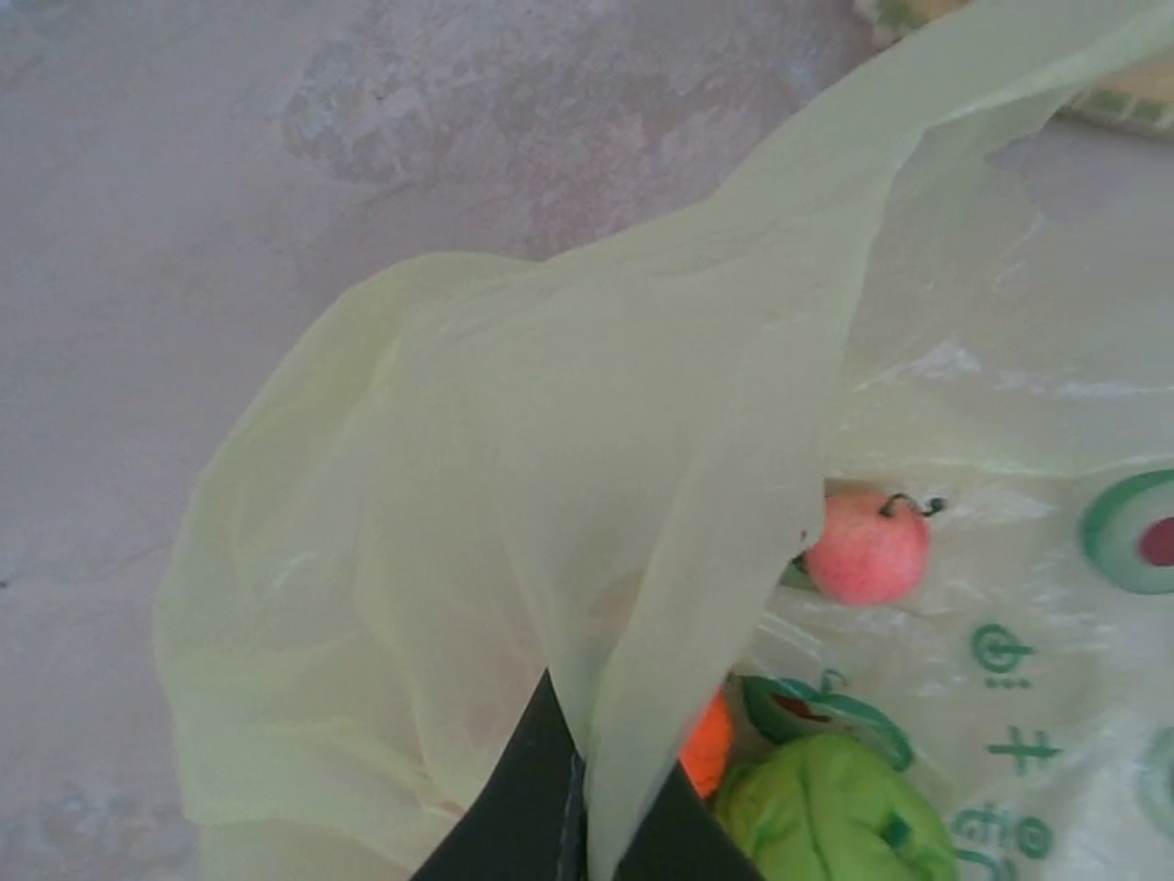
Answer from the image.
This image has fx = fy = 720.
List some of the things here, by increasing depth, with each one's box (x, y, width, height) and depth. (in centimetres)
- green toy vegetable: [715, 734, 243, 147]; 21.3 cm
- orange toy fruit: [679, 692, 57, 106]; 22.9 cm
- small red toy apple: [800, 492, 145, 114]; 24.0 cm

